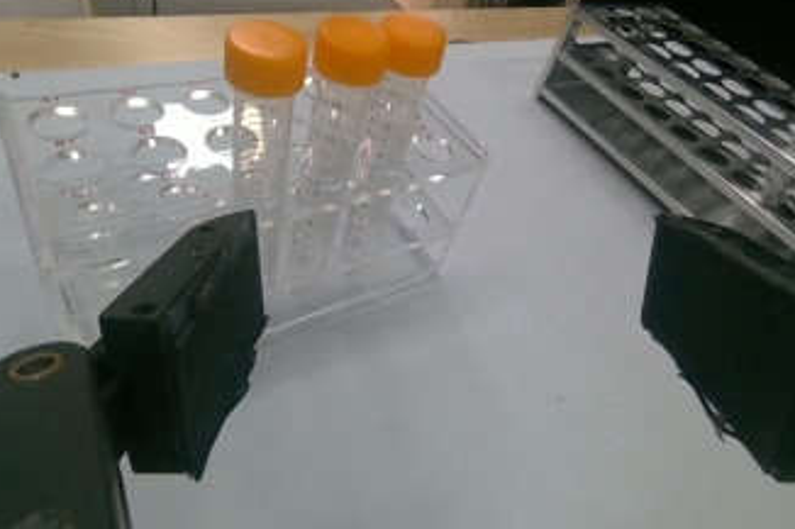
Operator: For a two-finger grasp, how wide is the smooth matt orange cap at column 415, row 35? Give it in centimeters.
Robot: Approximately 1.6 centimeters
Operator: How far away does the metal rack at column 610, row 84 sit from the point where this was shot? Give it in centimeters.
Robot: Approximately 35.3 centimeters
